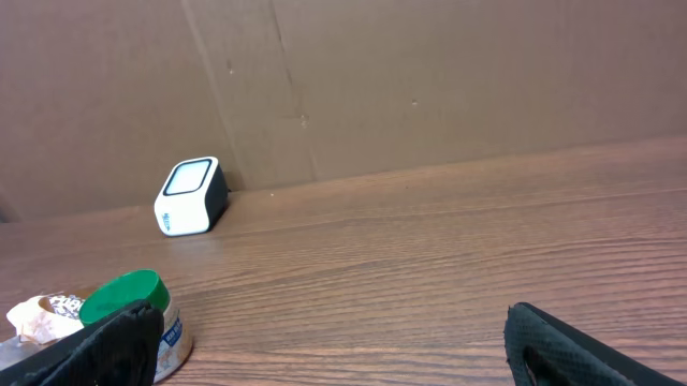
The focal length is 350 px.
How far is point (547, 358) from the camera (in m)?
0.076
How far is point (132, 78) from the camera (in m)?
0.626
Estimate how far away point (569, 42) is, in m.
0.501
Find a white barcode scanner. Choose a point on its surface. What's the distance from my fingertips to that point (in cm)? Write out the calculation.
Where the fingertips would meet: pixel (339, 319), depth ≈ 9.5 cm
White barcode scanner: pixel (191, 202), depth ≈ 54.3 cm
Forward = object depth - fingertip depth = 54.3 - 9.5 = 44.8 cm
Right of the fingertips ≈ -23.2 cm
Down from the fingertips ≈ -1.8 cm
Straight-line distance = sqrt(forward^2 + right^2 + down^2) = sqrt(44.8^2 + (-23.2)^2 + (-1.8)^2) = 50.5 cm
